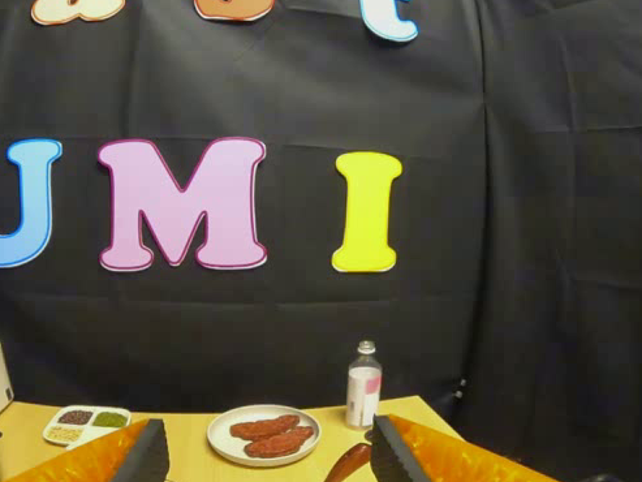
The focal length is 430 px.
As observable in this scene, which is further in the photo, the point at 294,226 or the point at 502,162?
the point at 502,162

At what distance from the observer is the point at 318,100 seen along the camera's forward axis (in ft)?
3.053

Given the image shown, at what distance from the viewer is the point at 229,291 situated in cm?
88.0

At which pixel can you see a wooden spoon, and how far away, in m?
(343, 467), 0.379 m

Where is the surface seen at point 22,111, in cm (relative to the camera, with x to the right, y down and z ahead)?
(-64.1, -32.8, 69.3)

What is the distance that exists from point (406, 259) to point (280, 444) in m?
0.586

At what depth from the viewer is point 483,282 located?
1.090 m

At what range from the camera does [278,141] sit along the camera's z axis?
0.900 meters

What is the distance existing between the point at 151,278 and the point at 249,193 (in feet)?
0.971

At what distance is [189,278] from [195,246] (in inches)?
3.06

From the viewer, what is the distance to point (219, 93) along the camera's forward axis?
2.783ft

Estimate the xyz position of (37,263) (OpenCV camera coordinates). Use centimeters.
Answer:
(-60.2, 5.7, 73.6)

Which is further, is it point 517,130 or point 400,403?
point 517,130

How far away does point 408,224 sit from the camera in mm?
1017

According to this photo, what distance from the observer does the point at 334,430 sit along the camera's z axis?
0.719m

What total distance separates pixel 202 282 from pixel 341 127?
51.7 cm

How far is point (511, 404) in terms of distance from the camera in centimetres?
92.8
